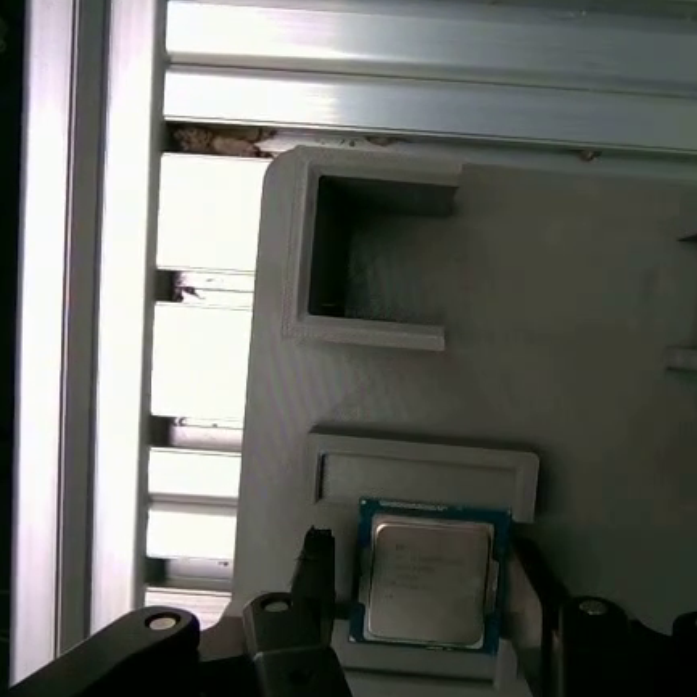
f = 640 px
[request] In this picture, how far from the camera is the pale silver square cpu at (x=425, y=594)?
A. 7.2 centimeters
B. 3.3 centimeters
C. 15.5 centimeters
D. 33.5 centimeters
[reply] C
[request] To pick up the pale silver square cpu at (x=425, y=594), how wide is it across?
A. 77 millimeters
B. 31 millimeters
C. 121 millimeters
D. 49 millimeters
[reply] B
